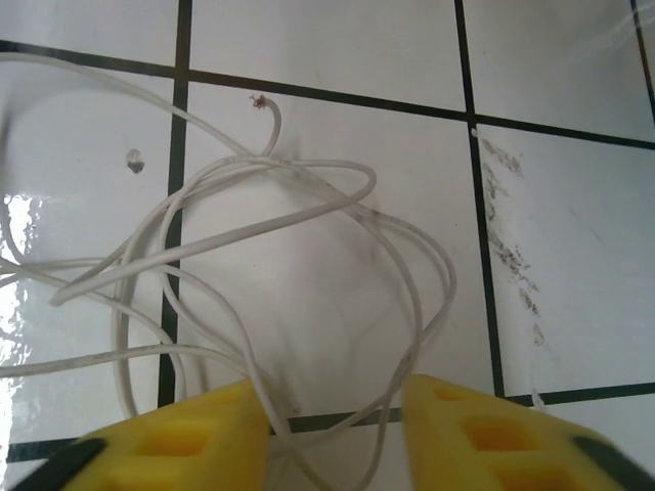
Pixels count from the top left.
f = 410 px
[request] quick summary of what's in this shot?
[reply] A long tangled cable with a frayed end lies on a glossy tiled surface with dark grout lines, with the gripper's jaws at the bottom edge.
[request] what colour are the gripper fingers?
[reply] The gripper fingers are yellow.
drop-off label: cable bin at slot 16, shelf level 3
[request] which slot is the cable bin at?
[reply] Slot 16.
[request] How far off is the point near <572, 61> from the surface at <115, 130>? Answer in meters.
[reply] 0.180
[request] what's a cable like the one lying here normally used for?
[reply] It's normally used to carry electrical power or signals.
